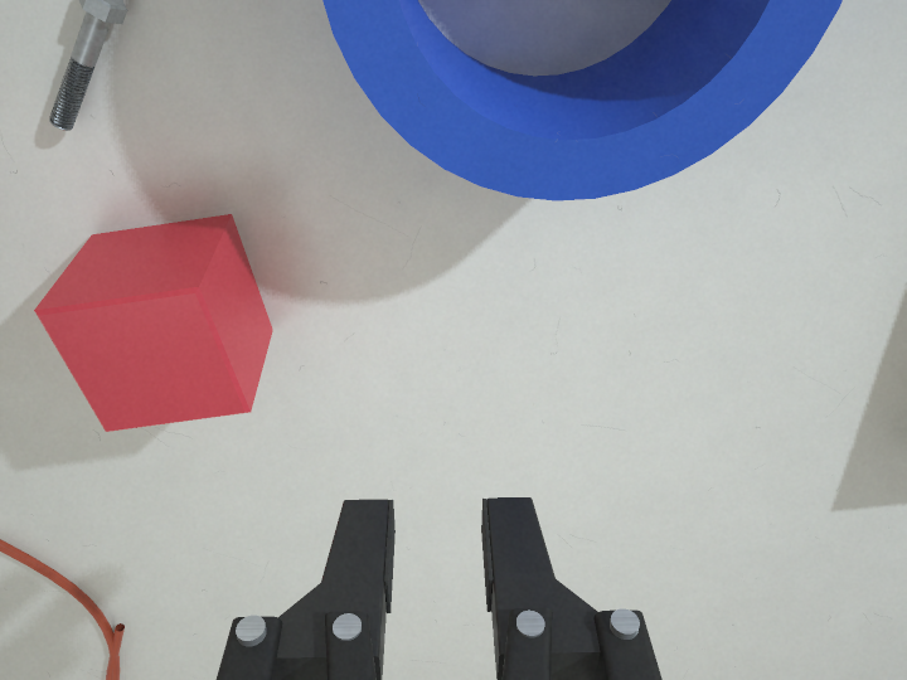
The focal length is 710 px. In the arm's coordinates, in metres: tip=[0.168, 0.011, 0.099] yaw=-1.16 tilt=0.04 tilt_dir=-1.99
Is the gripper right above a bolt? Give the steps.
Bolt: pixel (85, 58)
Spot straight below the gripper: (428, 251)
Offset right in the picture ~ -0.086 m
Offset up in the picture ~ 0.061 m
Picture right, in the arm's axes = (cos(yaw), sin(yaw)) = (cos(-1.16), sin(-1.16)) = (0.399, -0.917)
Picture up, in the arm's axes = (-sin(yaw), cos(yaw)) = (0.917, 0.399)
Move = offset right * picture right + offset up * picture up = -0.086 * (0.399, -0.917) + 0.061 * (0.917, 0.399) = (0.022, 0.103) m
Target = tip + move = (0.168, 0.011) + (0.022, 0.103) = (0.190, 0.114) m
Length of the move = sqrt(0.022**2 + 0.103**2) = 0.105 m
Lined up (within 0.02 m)? 0.105 >= 0.02, so no
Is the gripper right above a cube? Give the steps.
Cube: pixel (161, 324)
Spot straight below the gripper: (428, 251)
Offset right in the picture ~ -0.069 m
Offset up in the picture ~ 0.004 m
Picture right, in the arm's axes = (cos(yaw), sin(yaw)) = (cos(-1.16), sin(-1.16)) = (0.399, -0.917)
Picture up, in the arm's axes = (-sin(yaw), cos(yaw)) = (0.917, 0.399)
Move = offset right * picture right + offset up * picture up = -0.069 * (0.399, -0.917) + 0.004 * (0.917, 0.399) = (-0.024, 0.065) m
Target = tip + move = (0.168, 0.011) + (-0.024, 0.065) = (0.144, 0.076) m
Length of the move = sqrt((-0.024)**2 + 0.065**2) = 0.069 m
Lined up (within 0.02 m)? 0.069 >= 0.02, so no
